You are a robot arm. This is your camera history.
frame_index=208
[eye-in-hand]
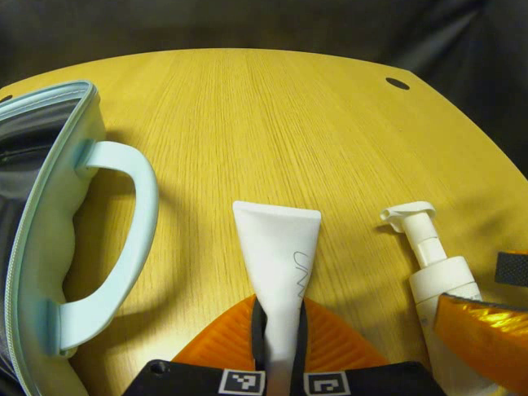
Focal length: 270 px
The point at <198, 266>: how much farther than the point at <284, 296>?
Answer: Roughly 4.1 cm
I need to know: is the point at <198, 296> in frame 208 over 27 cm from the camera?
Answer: No
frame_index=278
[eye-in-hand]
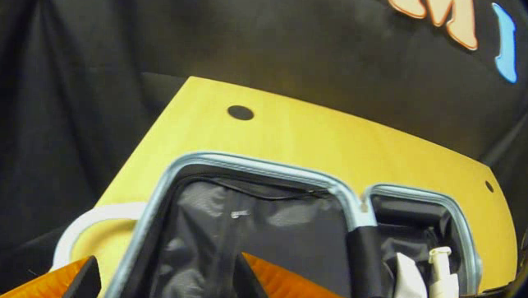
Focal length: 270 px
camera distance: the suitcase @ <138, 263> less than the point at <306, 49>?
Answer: Yes
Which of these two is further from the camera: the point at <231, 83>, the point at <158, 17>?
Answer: The point at <231, 83>
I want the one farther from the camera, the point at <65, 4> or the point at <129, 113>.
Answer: The point at <129, 113>
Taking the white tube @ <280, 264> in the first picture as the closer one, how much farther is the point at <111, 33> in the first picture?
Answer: Roughly 22.8 cm
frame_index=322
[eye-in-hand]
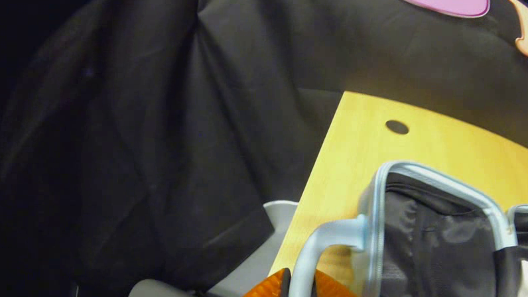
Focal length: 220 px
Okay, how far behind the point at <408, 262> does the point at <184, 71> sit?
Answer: Roughly 33.6 cm
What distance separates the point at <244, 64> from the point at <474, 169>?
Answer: Roughly 64.8 cm
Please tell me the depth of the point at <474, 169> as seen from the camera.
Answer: Roughly 27.9 cm
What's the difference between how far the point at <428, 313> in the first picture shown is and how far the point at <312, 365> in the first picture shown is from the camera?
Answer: Roughly 5.6 cm
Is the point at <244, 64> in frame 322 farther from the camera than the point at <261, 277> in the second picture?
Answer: Yes
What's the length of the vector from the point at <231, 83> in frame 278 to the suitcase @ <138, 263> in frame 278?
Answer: Roughly 53.4 cm
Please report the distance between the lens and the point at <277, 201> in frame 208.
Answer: Roughly 21.1 cm
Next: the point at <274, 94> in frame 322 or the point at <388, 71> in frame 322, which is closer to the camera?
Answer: The point at <388, 71> in frame 322
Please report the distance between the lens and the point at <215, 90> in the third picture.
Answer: Roughly 58.7 cm
